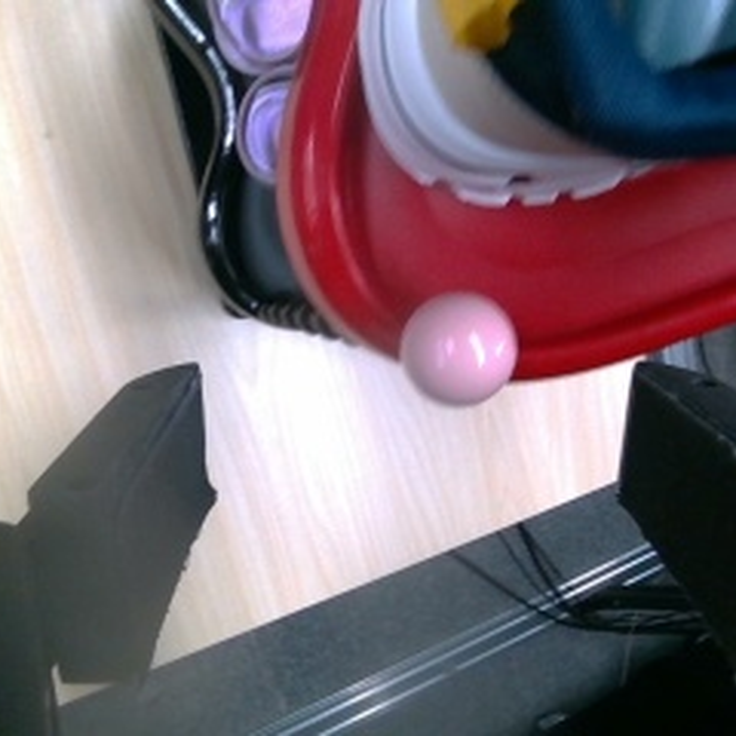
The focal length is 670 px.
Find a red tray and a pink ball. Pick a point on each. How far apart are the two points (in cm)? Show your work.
Red tray: pixel (688, 256), depth ≈ 19.1 cm
Pink ball: pixel (458, 351), depth ≈ 17.0 cm
Offset across the image ≈ 7.5 cm
Depth offset = 19.1 - 17.0 = 2.1 cm
Distance = sqrt(offset across the image^2 + depth offset^2) = sqrt(7.5^2 + 2.1^2) = 7.8 cm
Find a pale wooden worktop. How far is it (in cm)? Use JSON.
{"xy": [13, 231], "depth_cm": 44.5}
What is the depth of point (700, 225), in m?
0.191
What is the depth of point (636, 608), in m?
1.471
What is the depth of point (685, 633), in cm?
155.0
